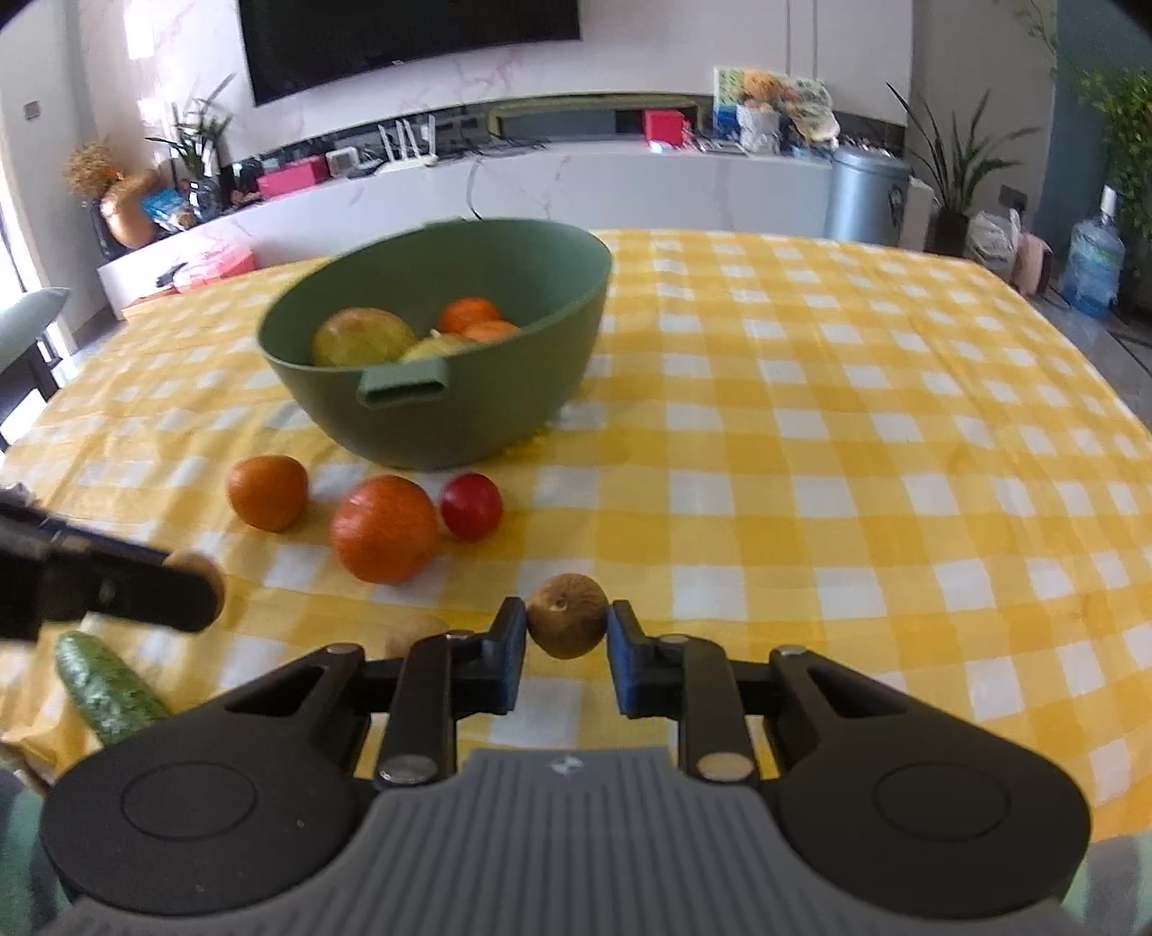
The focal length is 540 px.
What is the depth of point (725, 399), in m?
0.301
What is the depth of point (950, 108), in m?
1.231
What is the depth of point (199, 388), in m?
0.368
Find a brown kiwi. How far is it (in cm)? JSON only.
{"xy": [569, 605], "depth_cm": 13.8}
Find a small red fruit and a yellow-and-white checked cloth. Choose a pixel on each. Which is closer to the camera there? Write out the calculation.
Small red fruit: at (469, 502), depth ≈ 22.7 cm
Yellow-and-white checked cloth: at (854, 453), depth ≈ 26.2 cm
Depths: 22.7 < 26.2
Closer to the camera: small red fruit
